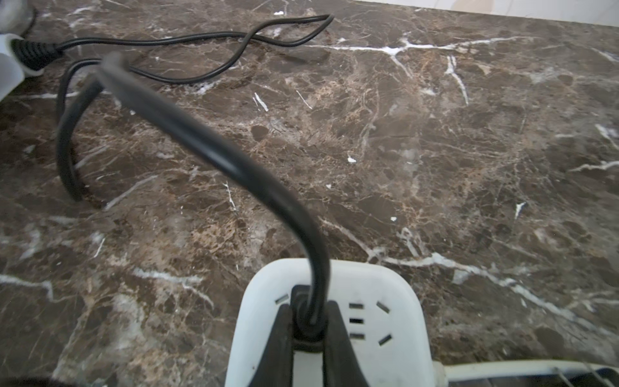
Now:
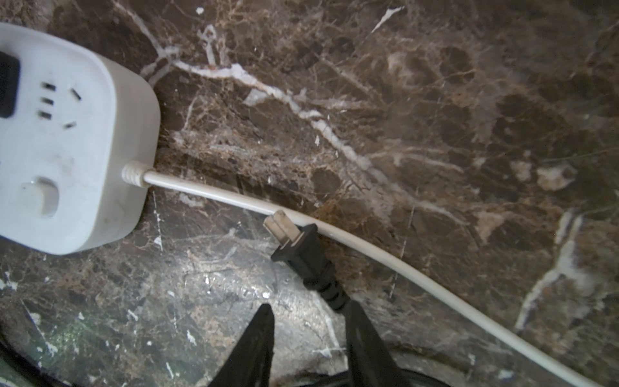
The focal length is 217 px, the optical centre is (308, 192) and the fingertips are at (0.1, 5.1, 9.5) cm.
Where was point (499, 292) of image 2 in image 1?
out of view
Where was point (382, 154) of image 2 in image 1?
[576, 304]
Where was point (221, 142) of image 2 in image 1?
[447, 322]
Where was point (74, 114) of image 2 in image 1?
[388, 326]
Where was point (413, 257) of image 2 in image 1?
out of view
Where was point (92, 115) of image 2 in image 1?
[403, 325]
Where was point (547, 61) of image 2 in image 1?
out of view
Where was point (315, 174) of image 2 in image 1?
[538, 335]
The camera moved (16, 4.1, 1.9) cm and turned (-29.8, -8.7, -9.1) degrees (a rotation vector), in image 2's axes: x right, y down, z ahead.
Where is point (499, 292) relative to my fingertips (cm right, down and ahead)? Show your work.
Match in image 1: out of view, so can't triangulate
Depth by eye ≈ 11.1 cm
Right of the camera ≈ 9.8 cm
Down from the camera ≈ 4.8 cm
Offset = (right, down, depth) - fingertips = (9.8, 4.8, 11.1) - (0.1, 5.1, 9.5) = (9.7, -0.3, 1.6) cm
Between the fingers? no
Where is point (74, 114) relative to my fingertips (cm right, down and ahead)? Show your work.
Match in image 1: (388, 326)
Lens distortion: small
With the camera's turn undone = (388, 326) rotated by (29.8, 8.7, 9.1) degrees = (399, 214)
Disparity in x = 399 - 74 = 325 px
Pixels from centre = 399 - 308 = 91 px
Depth = (focal length × move right - pixels from centre × move ahead) / disparity = (217 × 16 - 91 × 1.9) / 325 = (3472 - 172.9) / 325 = 3299.1 / 325 = 10.2 cm
Right of the camera ≈ -11.1 cm
Down from the camera ≈ -3.4 cm
Offset = (right, down, depth) - fingertips = (-11.1, -3.4, 10.2) - (0.1, 5.1, 9.5) = (-11.2, -8.5, 0.7) cm
Between the fingers? no
